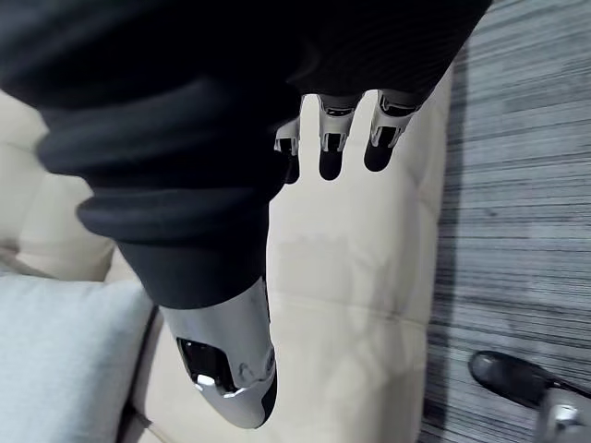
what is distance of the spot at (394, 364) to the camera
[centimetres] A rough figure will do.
It's about 31 centimetres away.
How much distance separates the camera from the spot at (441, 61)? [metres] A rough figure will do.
It's 0.07 metres away.
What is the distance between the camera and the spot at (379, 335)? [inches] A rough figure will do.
12 inches or so.
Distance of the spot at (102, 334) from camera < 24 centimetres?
No
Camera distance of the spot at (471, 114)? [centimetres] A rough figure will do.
It's roughly 66 centimetres from the lens.
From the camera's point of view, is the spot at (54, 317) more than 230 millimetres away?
Yes
